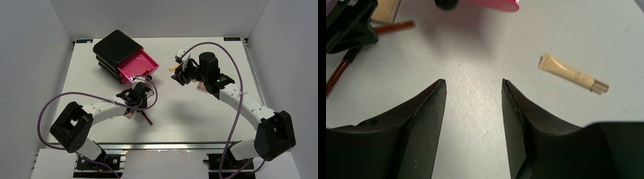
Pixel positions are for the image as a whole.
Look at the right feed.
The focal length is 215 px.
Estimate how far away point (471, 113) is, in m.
0.338
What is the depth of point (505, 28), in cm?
39.2
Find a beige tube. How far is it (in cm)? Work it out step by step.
Location: (573, 74)
Edges: (540, 59), (606, 92)
Size in the image = √((606 − 540)² + (92 − 59)²) = 74 px
Actual size ≈ 13.0 cm
Distance = focal length × actual size / size in the image = 215 × 13.0 / 74 = 37.8 cm
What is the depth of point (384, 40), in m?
0.350
